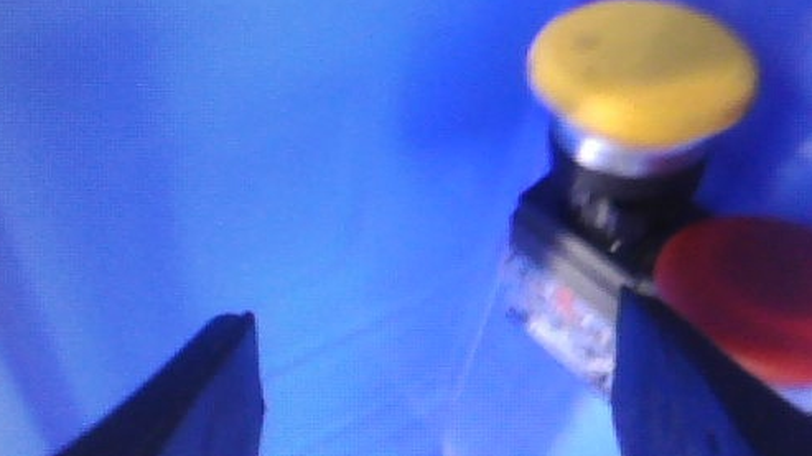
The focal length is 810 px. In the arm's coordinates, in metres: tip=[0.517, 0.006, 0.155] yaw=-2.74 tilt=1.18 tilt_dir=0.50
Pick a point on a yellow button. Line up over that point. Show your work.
Yellow button: at (643, 73)
Where the gripper would land: (741, 279)
Offset right in the image ≈ -0.019 m
Offset up in the image ≈ 0.031 m
Image right, in the arm's axes = (cos(yaw), sin(yaw)) = (cos(-2.74), sin(-2.74)) = (-0.920, -0.391)
Image up, in the arm's axes = (-sin(yaw), cos(yaw)) = (0.391, -0.920)
Move = offset right × image right + offset up × image up = -0.019 × (-0.920, -0.391) + 0.031 × (0.391, -0.920) = (0.030, -0.021) m
Target = tip + move = (0.517, 0.006) + (0.030, -0.021) = (0.547, -0.015) m
Length of the move = √(0.030² + (-0.021)²) = 0.037 m
Lined up before moving (within 0.02 m)? 0.037 ≥ 0.02, so no
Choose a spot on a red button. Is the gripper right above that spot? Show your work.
Red button: at (789, 300)
Where the gripper would land: (741, 279)
Offset right in the image ≈ 0.007 m
Offset up in the image ≈ -0.001 m
Image right, in the arm's axes = (cos(yaw), sin(yaw)) = (cos(-2.74), sin(-2.74)) = (-0.920, -0.391)
Image up, in the arm's axes = (-sin(yaw), cos(yaw)) = (0.391, -0.920)
Move = offset right × image right + offset up × image up = 0.007 × (-0.920, -0.391) + (-0.001) × (0.391, -0.920) = (-0.007, -0.002) m
Target = tip + move = (0.517, 0.006) + (-0.007, -0.002) = (0.510, 0.004) m
Length of the move = √((-0.007)² + (-0.002)²) = 0.007 m
Lined up (within 0.02 m)? 0.007 < 0.02, so yes
